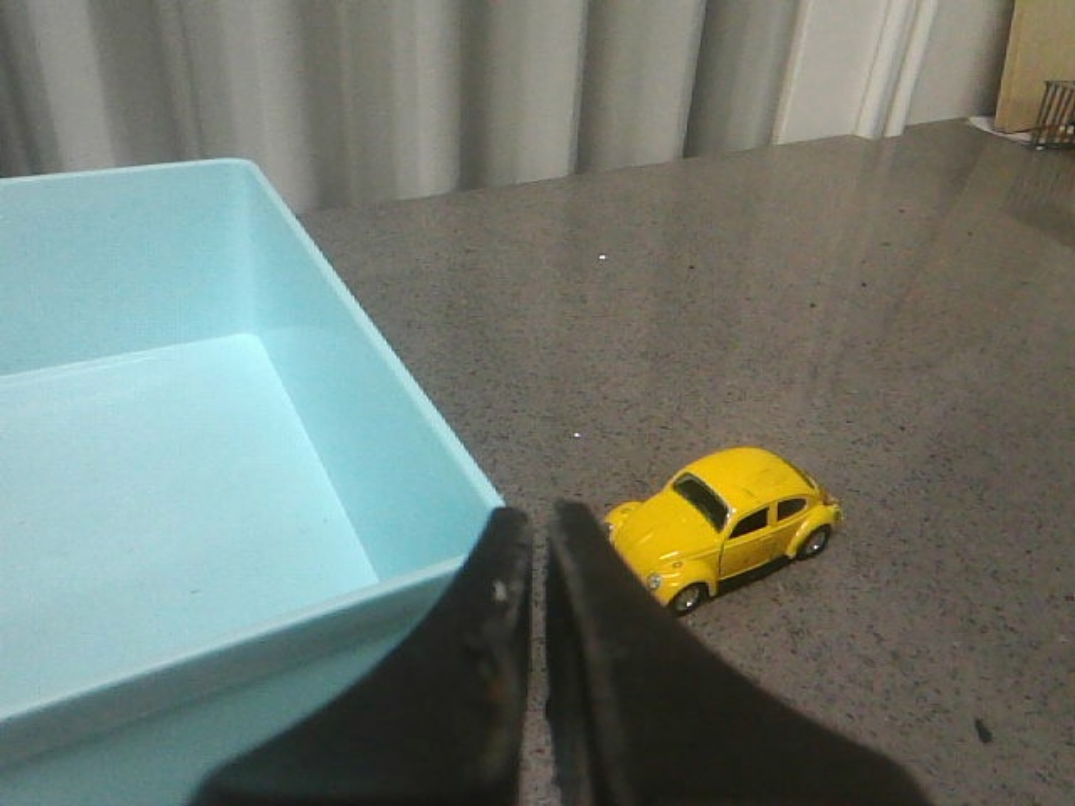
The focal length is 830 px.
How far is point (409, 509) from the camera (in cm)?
26.9
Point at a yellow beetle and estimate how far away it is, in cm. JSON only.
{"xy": [741, 511], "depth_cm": 32.3}
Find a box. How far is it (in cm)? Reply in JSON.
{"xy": [241, 502], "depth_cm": 34.7}
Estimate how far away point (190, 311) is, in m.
0.431
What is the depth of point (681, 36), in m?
0.755
